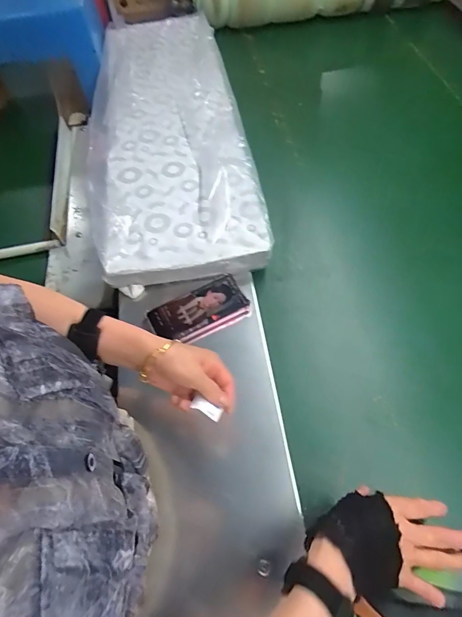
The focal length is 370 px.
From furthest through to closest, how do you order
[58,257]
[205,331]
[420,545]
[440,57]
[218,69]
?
[440,57] > [218,69] > [58,257] > [205,331] > [420,545]

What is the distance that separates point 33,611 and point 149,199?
0.637m

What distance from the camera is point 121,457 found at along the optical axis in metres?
0.390

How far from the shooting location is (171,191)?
2.344 feet

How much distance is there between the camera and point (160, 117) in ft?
2.775

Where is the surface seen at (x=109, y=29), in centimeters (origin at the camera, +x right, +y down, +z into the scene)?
(-34.3, -78.8, 104.8)

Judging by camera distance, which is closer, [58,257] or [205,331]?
[205,331]

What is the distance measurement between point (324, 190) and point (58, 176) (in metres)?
0.711

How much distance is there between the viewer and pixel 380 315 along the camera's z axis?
71.8cm

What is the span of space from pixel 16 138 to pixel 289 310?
91.2 cm

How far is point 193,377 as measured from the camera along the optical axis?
41.9 cm

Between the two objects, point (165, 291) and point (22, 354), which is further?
point (165, 291)

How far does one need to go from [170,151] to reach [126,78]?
333 millimetres

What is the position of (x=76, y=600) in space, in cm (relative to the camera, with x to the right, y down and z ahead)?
(-8.2, 15.6, 19.8)

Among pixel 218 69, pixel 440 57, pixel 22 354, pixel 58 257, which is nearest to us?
pixel 22 354

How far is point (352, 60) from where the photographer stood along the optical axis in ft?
3.398

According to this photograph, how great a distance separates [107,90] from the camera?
36.82 inches

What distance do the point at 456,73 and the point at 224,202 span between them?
88.1 centimetres

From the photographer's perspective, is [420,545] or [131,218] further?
[131,218]

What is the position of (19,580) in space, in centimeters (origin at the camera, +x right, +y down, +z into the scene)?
(-10.7, 13.8, 18.8)

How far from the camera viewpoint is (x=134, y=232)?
66.0 centimetres

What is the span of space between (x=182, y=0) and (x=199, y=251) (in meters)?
0.945

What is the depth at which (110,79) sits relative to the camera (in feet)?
3.151
